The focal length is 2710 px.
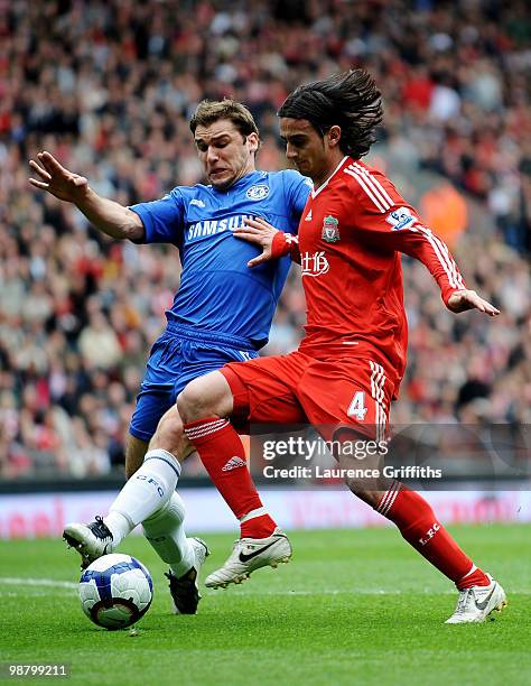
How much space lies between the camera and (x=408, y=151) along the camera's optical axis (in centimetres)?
4312

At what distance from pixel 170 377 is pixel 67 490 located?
1551 centimetres

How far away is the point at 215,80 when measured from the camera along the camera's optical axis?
134 ft

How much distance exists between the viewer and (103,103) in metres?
37.8

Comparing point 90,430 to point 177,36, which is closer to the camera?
point 90,430

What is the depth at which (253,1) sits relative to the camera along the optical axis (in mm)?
44500

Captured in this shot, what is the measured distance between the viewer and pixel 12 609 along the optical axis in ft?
49.6

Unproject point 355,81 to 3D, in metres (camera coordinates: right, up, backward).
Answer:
(0.44, 1.28, -13.29)

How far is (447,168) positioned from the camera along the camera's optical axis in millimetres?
43750

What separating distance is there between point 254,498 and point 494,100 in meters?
33.5

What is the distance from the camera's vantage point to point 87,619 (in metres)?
14.0

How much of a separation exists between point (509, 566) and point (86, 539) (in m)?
8.16

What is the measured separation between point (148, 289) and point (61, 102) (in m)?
3.92

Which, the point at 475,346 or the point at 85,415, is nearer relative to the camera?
the point at 85,415

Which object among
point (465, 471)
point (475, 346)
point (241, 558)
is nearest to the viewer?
point (241, 558)

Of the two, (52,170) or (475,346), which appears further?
(475,346)

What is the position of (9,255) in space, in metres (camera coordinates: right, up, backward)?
(-3.13, 1.08, -33.19)

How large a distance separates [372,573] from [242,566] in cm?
751

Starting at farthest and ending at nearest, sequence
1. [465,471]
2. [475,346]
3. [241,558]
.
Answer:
[475,346]
[465,471]
[241,558]

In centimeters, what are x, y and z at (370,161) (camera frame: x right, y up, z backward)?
(158, 274, -4106)

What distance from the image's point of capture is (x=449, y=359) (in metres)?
37.0

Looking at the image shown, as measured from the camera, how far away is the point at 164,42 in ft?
135

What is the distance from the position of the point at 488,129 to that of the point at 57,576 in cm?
2585
